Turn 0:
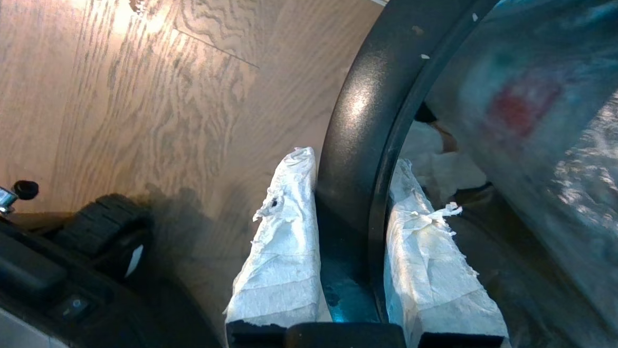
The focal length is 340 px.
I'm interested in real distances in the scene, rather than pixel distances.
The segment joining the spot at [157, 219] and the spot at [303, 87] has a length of 31.2 cm.
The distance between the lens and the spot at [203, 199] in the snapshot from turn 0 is 51.9 cm.
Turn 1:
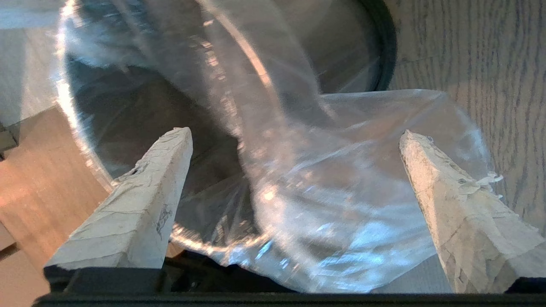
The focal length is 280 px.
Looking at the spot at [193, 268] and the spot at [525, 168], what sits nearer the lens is the spot at [525, 168].
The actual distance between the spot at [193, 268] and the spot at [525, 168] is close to 55.5 cm.
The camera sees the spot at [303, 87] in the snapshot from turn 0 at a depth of 45.6 cm.
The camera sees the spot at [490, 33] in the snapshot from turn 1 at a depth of 32.4 cm.
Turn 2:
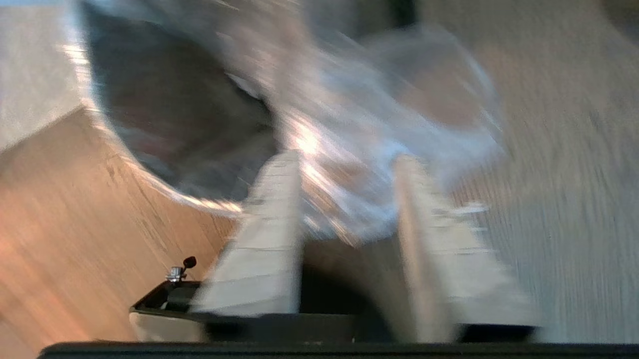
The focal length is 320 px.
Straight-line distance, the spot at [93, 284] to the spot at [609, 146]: 152.2 cm.
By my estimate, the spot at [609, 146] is 40.5 cm from the camera.
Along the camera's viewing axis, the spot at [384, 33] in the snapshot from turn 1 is 37.2 cm out.
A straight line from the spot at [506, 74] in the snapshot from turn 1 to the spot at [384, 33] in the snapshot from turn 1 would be 15.5 cm long.
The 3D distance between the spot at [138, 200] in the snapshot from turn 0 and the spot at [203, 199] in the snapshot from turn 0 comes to 11.2 cm.
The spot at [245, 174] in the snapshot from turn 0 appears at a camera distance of 49.7 cm.
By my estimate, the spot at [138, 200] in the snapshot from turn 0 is 54.2 cm from the camera.
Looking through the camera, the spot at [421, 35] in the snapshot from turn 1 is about 35.6 cm away.
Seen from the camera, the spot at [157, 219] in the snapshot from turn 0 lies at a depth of 54.4 cm.
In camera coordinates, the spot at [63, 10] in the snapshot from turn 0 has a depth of 49.6 cm.
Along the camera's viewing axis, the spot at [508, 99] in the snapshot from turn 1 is 34.1 cm out.
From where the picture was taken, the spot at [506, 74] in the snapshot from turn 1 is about 33.2 cm away.
